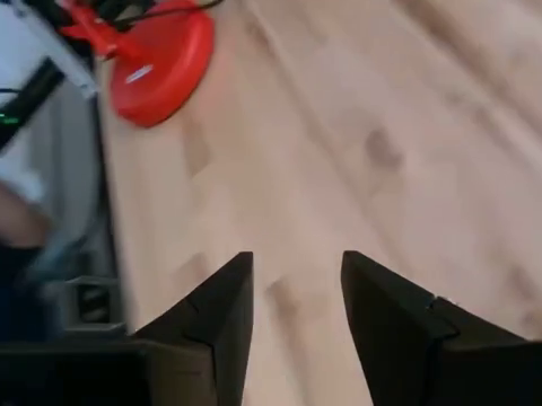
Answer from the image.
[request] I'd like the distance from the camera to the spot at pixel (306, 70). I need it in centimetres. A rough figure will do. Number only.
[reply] 28
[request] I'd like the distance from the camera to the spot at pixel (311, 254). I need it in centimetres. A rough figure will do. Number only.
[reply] 23
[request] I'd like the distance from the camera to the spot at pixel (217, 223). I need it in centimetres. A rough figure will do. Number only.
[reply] 29
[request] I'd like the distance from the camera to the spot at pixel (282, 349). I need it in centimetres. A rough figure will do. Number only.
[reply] 23
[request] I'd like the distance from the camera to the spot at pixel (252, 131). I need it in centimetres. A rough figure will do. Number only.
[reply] 30
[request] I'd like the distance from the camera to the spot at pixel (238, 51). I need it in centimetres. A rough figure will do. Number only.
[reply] 34
